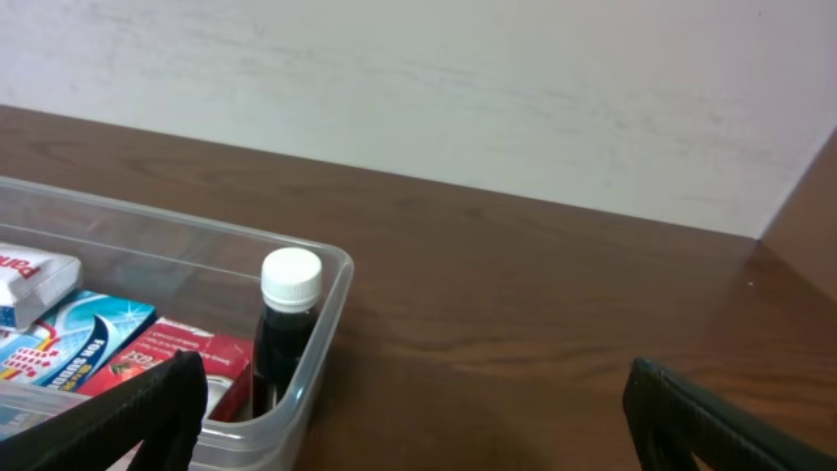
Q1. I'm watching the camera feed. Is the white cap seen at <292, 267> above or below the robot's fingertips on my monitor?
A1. Above

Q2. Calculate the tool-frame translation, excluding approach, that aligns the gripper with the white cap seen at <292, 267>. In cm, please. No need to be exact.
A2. 6cm left; 3cm down

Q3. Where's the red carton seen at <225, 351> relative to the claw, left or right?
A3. Left

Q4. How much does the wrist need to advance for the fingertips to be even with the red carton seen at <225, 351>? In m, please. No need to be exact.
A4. 0.12m

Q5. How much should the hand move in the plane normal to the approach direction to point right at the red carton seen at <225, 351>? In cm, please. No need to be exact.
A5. 11cm left; 9cm down

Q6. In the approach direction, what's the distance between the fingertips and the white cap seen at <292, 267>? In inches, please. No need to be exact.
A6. 4in

